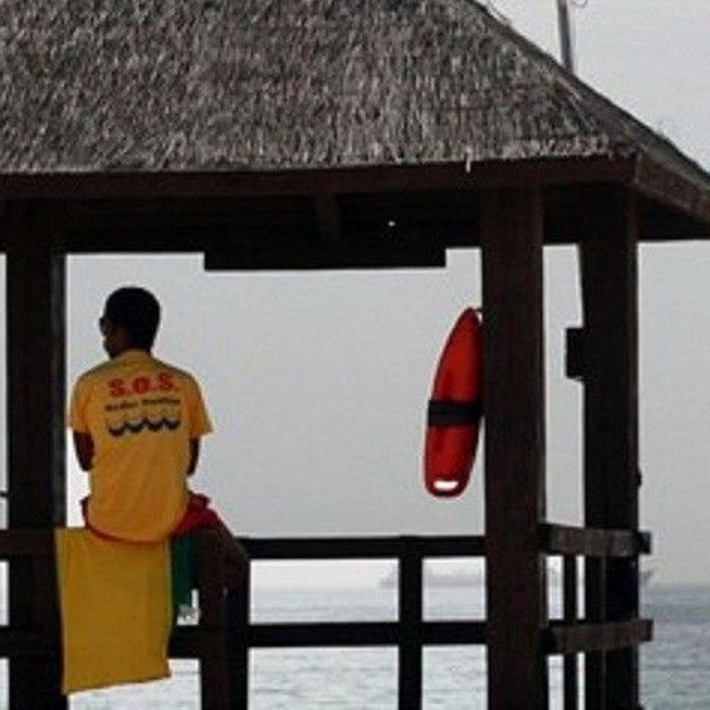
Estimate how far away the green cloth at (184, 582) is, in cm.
1475.0
